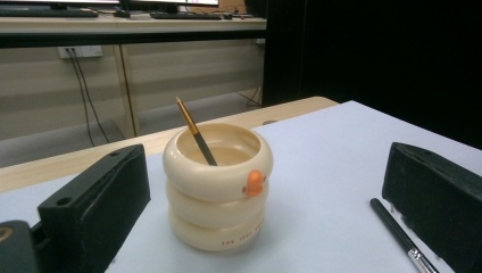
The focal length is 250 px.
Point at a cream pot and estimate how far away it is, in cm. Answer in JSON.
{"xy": [217, 185], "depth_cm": 19.3}
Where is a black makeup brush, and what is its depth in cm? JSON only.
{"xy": [399, 233], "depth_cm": 26.0}
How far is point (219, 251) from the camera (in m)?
0.24
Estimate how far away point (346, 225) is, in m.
0.28
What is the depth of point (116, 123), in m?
1.41
